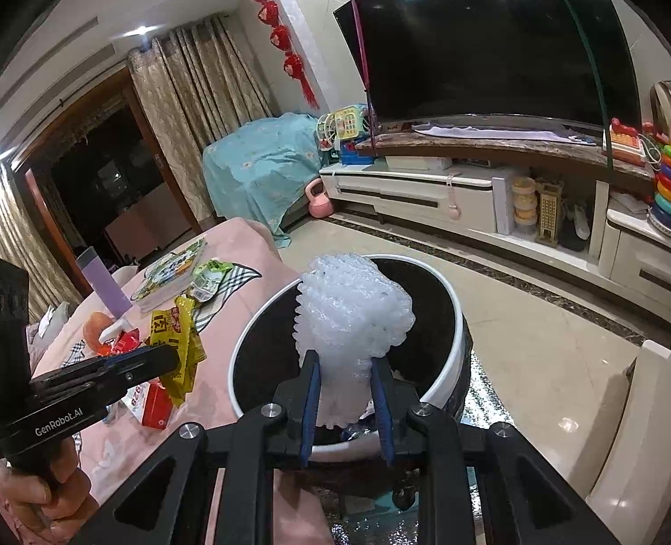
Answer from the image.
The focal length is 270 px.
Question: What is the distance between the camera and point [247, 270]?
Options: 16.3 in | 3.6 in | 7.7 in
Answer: 16.3 in

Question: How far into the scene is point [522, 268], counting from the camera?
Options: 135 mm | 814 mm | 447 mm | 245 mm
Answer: 814 mm

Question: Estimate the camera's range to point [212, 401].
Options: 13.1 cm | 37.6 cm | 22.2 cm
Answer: 22.2 cm

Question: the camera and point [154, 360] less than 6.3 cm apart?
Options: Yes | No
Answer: No

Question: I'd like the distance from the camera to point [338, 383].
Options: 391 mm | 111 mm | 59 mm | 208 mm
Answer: 111 mm

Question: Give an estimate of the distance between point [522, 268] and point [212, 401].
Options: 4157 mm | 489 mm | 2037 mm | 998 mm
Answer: 998 mm

